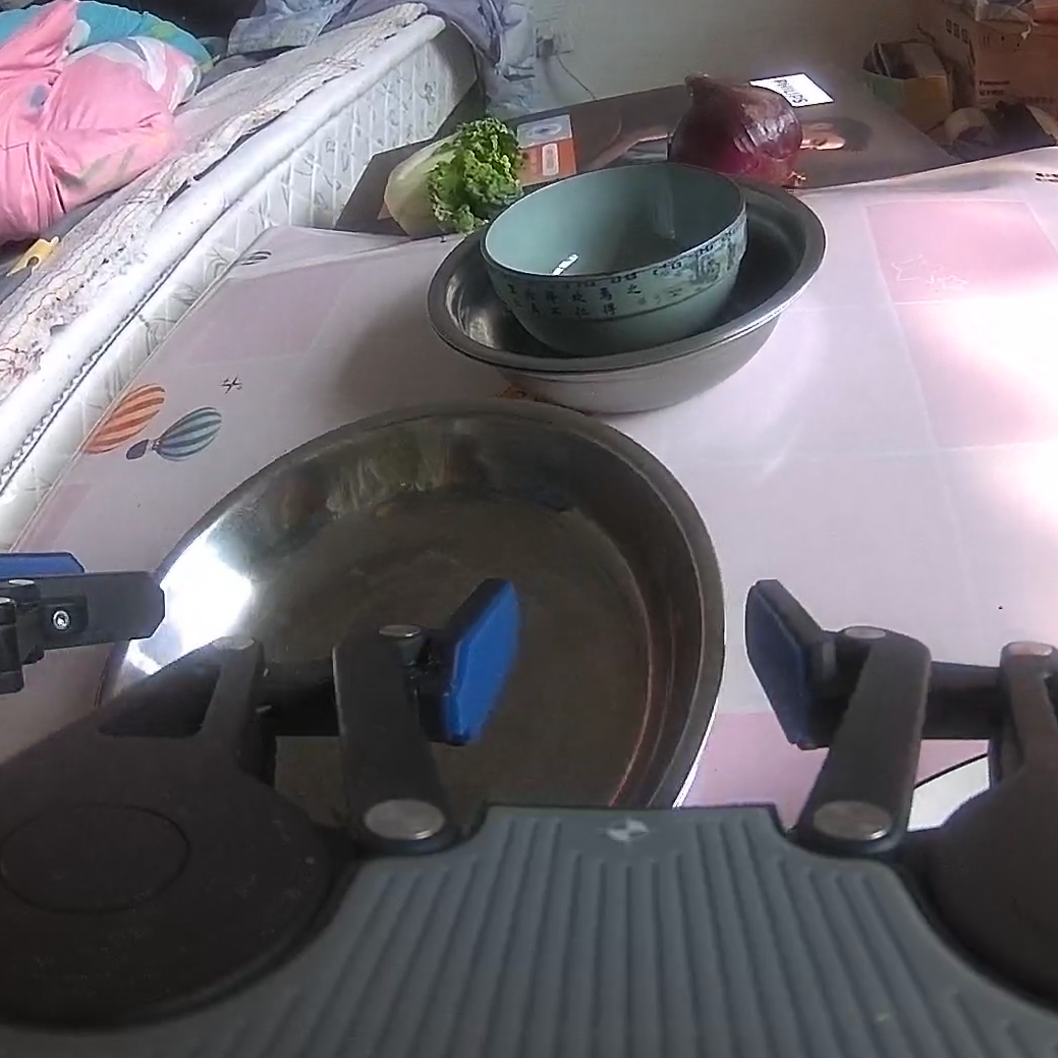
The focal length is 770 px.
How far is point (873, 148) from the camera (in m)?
0.633
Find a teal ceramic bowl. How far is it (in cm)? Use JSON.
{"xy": [574, 240], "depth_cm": 37.9}
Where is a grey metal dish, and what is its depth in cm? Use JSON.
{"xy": [388, 516], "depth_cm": 27.2}
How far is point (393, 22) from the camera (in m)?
1.162
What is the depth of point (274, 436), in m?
0.341
